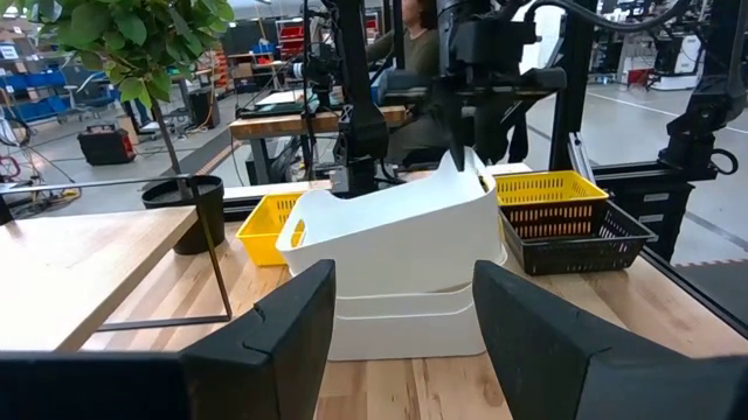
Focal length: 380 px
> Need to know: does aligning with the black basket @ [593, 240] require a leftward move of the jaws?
No.
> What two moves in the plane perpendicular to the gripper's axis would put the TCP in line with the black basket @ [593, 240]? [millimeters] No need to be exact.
242mm to the right, 126mm down.
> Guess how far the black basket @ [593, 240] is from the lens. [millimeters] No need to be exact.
441mm.
